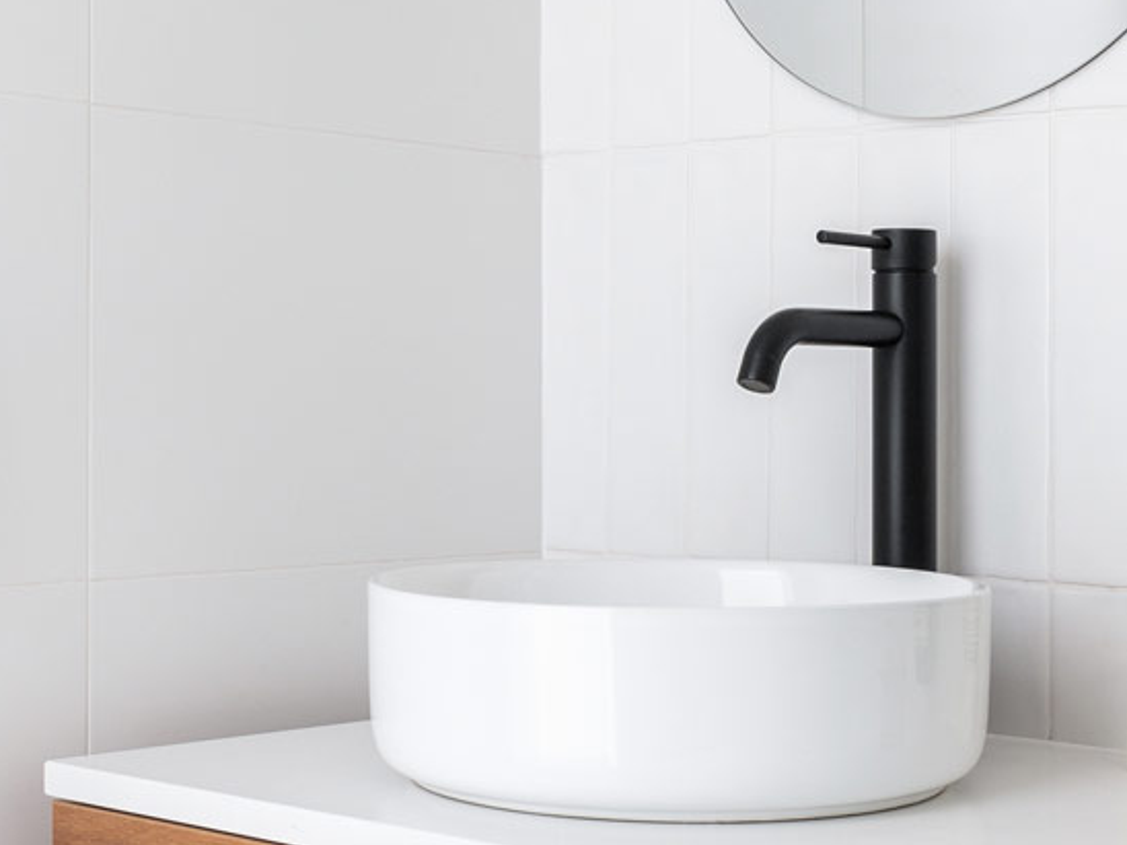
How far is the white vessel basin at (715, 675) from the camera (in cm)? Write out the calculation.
Opposite edges: (371, 691), (990, 691)
Actual span ≈ 30.2 cm
Apparent span = 990 - 371 = 619 px
Focal length ≈ 2400 px
Depth = focal length * actual span / apparent span = 2400 * 30.2 / 619 = 117.1 cm
